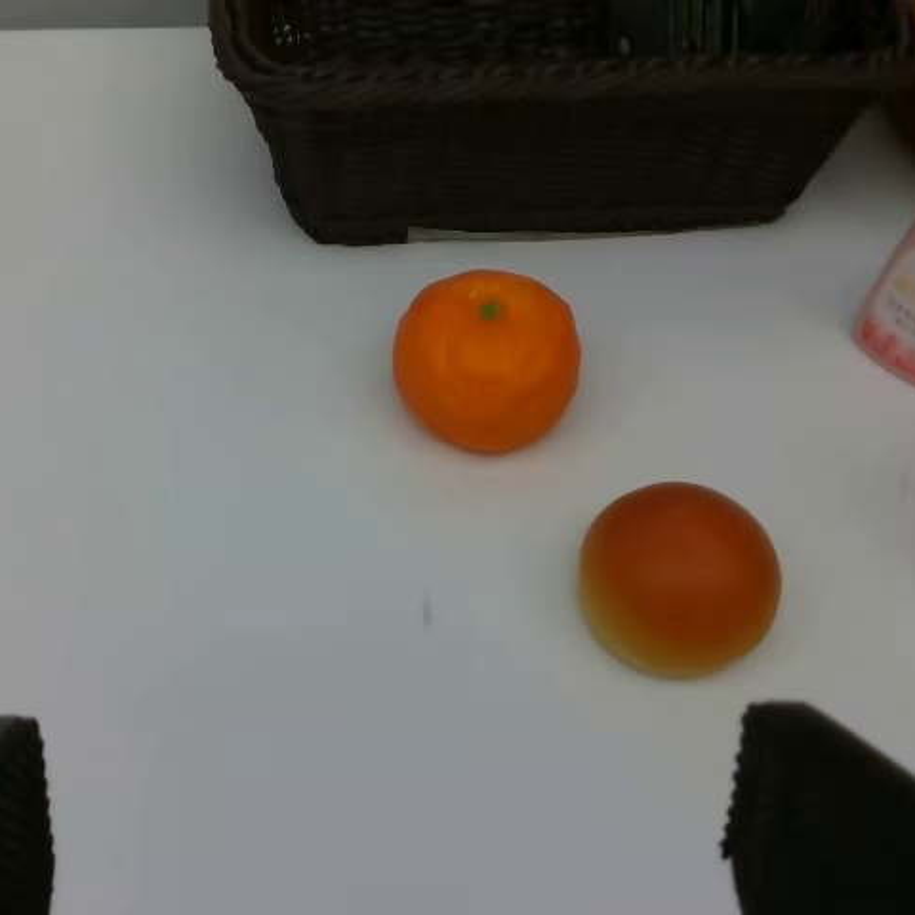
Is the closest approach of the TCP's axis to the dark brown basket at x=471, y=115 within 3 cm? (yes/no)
No
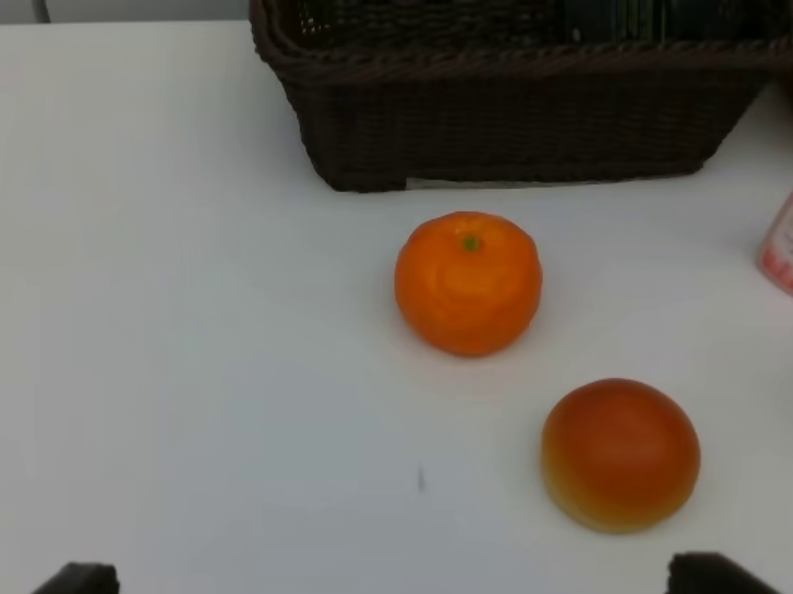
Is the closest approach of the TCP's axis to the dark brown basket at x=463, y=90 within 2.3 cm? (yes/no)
No
